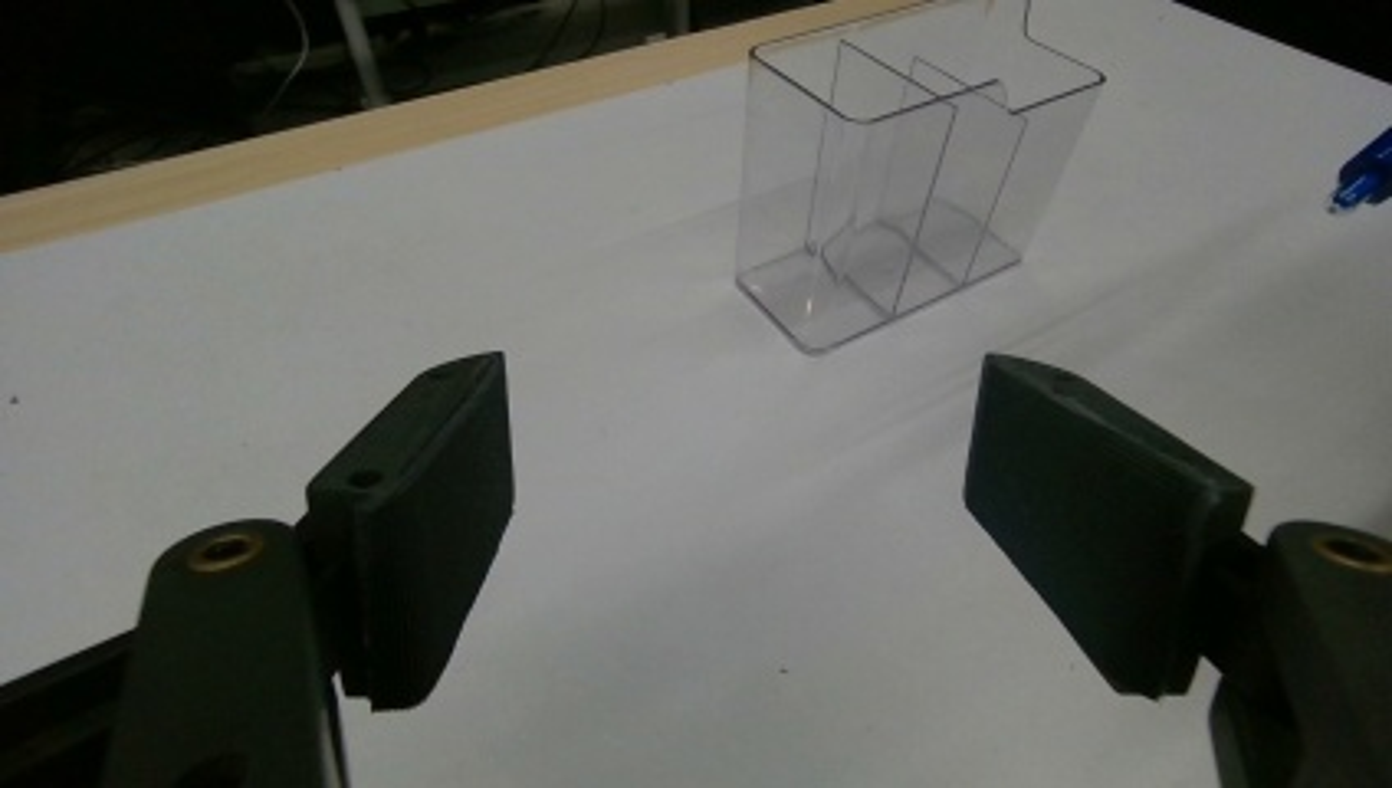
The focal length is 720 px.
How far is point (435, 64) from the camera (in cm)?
183.8
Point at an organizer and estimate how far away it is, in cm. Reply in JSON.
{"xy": [904, 182], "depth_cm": 24.0}
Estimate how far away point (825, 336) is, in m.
0.287
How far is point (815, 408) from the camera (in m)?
0.273
